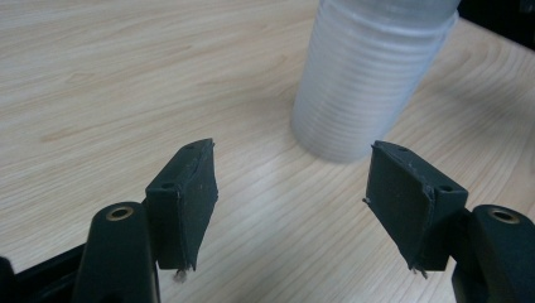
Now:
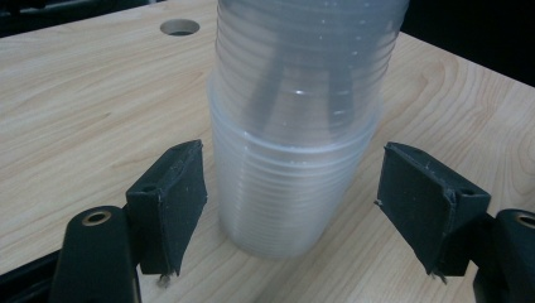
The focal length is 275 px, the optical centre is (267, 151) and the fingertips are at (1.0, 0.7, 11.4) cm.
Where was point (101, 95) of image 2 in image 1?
[182, 32]
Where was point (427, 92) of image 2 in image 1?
[470, 63]
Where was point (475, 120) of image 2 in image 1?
[514, 89]
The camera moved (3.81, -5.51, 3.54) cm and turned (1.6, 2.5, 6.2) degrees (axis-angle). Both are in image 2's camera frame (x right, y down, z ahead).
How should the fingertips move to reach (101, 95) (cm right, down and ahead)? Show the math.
Match in image 1: (182, 32)
Lens distortion: small
Without the rotation = (182, 32) rotated by (-1.6, -2.5, -6.2) degrees = (158, 50)
Disparity in x = 158 - 101 = 57 px
Pixels from centre = 158 - 267 = -109 px
Depth = (focal length * move right - pixels from centre * move ahead) / disparity = (275 * 3.81 - (-109) * 3.54) / 57 = (1047.75 - (-385.86)) / 57 = 1433.61 / 57 = 25.2 cm
Right of the camera ~ -15.3 cm
Down from the camera ~ -5.3 cm
From the fingertips = (right, down, depth) - fingertips = (-15.3, -5.3, 25.2) - (1.0, 0.7, 11.4) = (-16.3, -6.0, 13.8) cm
Is that point where the fingertips would close? no
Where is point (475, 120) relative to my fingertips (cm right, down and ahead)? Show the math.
Match in image 1: (514, 89)
Lens distortion: small
Without the rotation = (514, 89) rotated by (-1.6, -2.5, -6.2) degrees = (484, 75)
Disparity in y = 75 - 120 = -45 px
Pixels from centre = 75 - 151 = -76 px
Depth = (focal length * move down - pixels from centre * move ahead) / disparity = (275 * (-5.51) - (-76) * 3.54) / (-45) = (-1515.25 - (-269.04)) / (-45) = -1246.21 / (-45) = 27.7 cm
Right of the camera ~ 21.1 cm
Down from the camera ~ -3.2 cm
From the fingertips = (right, down, depth) - fingertips = (21.1, -3.2, 27.7) - (1.0, 0.7, 11.4) = (20.1, -3.9, 16.3) cm
Is that point where the fingertips would close? no
